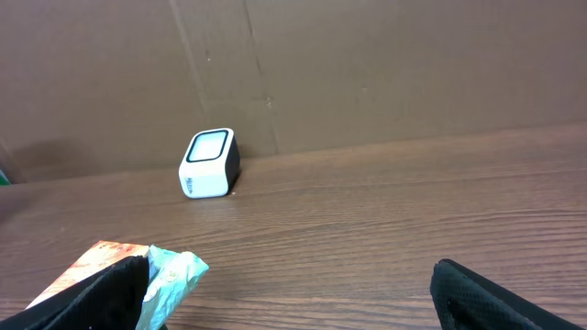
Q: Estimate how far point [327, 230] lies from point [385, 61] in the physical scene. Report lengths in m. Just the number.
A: 0.33
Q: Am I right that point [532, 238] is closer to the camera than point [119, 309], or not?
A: no
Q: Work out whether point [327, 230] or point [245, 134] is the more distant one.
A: point [245, 134]
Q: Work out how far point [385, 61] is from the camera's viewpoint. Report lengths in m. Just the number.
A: 0.54
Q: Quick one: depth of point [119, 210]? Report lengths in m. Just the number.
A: 0.56
